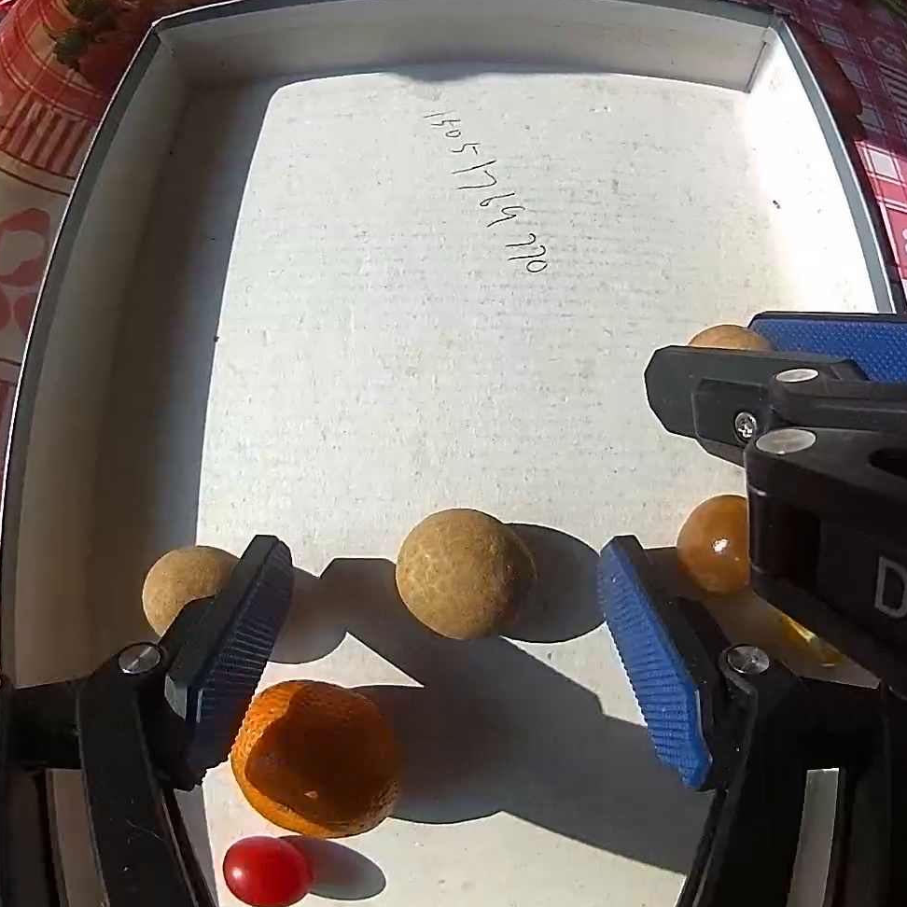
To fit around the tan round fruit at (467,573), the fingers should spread three centimetres.
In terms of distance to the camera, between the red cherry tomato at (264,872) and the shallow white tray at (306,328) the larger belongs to the shallow white tray.
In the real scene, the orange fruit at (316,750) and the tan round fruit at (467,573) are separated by five centimetres, point to point.
